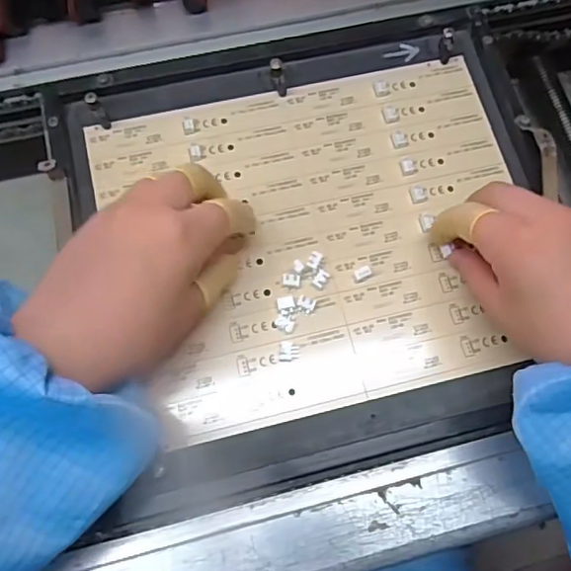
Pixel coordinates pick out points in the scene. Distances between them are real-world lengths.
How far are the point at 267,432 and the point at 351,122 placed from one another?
0.205 meters

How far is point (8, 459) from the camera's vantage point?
0.751 ft

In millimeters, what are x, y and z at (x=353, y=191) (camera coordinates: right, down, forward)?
(43, -60, 364)

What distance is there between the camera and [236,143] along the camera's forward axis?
0.370m

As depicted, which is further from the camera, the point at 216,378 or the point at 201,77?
the point at 201,77

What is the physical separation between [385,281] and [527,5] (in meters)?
0.239

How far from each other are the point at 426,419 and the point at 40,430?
19.8 cm

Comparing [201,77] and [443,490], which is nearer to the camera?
[443,490]

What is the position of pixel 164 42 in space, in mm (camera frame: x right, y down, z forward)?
(-80, -161, 381)

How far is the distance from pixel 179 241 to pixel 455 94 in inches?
9.28

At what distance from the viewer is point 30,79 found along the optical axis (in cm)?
37.0

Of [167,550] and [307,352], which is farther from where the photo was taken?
[307,352]

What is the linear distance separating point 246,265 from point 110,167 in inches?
4.26

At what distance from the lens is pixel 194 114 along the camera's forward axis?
373 millimetres

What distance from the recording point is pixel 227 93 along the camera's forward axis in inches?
14.97

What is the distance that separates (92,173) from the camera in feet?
1.184

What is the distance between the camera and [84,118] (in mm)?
374

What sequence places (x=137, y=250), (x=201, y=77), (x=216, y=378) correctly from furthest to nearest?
(x=201, y=77), (x=216, y=378), (x=137, y=250)

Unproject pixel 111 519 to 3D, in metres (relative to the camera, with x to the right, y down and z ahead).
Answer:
(-0.092, 0.123, 0.301)

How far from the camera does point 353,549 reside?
29.5cm

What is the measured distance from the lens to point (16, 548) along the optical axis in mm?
234

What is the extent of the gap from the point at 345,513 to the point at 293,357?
0.088 m

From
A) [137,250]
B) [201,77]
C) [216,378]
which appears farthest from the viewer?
[201,77]
